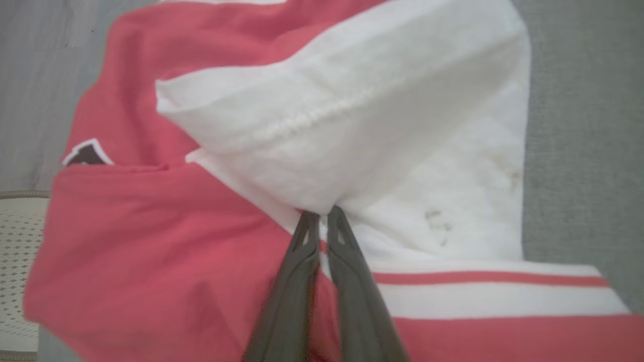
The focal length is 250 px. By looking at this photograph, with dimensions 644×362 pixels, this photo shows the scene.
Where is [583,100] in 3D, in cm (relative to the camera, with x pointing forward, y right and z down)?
(10.9, 12.2, -4.3)

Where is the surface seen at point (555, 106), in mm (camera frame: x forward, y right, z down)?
(109, 107, -39)

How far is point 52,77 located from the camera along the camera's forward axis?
147 mm

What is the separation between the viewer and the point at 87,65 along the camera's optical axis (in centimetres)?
14.2

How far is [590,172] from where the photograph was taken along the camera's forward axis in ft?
0.34

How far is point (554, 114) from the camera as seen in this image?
109mm

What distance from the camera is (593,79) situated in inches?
4.34

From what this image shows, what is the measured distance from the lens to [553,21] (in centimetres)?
11.7

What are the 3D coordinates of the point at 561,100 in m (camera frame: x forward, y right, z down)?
(0.109, 0.111, -0.043)

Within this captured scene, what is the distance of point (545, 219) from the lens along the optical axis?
0.10 meters

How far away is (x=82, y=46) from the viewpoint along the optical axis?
0.478ft

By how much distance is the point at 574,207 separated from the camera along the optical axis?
102mm
